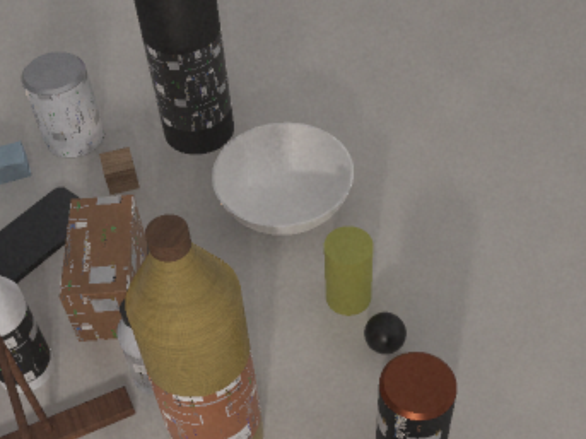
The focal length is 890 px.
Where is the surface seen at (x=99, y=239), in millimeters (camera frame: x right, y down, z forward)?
(-196, 21, 913)

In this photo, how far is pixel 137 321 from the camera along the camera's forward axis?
658 mm

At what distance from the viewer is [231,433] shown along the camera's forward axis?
30.35 inches

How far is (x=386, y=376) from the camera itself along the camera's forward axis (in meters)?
0.75

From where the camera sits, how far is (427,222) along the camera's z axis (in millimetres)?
1014

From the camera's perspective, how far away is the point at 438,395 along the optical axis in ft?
2.42

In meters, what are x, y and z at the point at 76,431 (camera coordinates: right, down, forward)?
(-0.207, 0.203, 0.854)

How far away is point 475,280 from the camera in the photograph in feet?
3.14

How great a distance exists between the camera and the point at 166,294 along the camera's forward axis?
0.64 m

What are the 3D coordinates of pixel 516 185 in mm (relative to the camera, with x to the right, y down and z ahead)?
(263, -40, 1044)

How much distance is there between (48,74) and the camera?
1040 millimetres

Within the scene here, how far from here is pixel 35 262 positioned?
994mm
